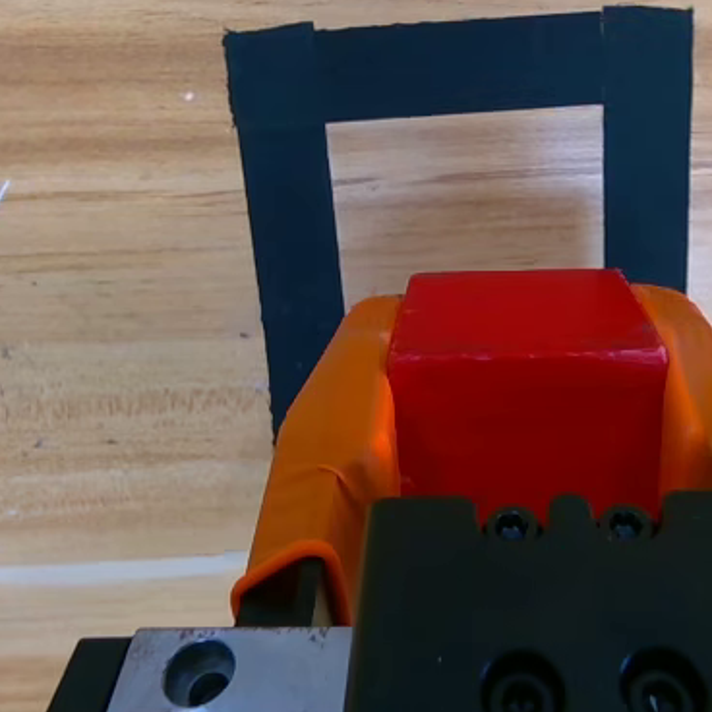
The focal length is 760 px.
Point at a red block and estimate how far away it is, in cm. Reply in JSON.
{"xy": [525, 376], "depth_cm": 10.9}
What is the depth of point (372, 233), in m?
0.18
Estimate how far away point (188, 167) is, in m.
0.17
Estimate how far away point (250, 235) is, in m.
0.18
